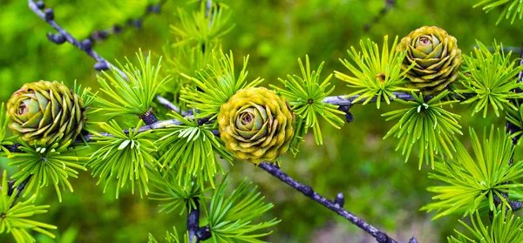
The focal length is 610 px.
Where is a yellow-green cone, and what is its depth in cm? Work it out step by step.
Location: (45, 113)
Endpoints: (7, 109), (84, 118)
Size in pixels = sqrt((84 - 7)**2 + (118 - 109)**2) = 78 px
Real size ~ 2.6 cm
Distance from the camera = focal length * real size / size in pixels = 610 * 2.6 / 78 = 20.3 cm
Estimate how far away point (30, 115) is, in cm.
20.2
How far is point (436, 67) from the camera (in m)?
0.20
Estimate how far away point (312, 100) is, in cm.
21.2
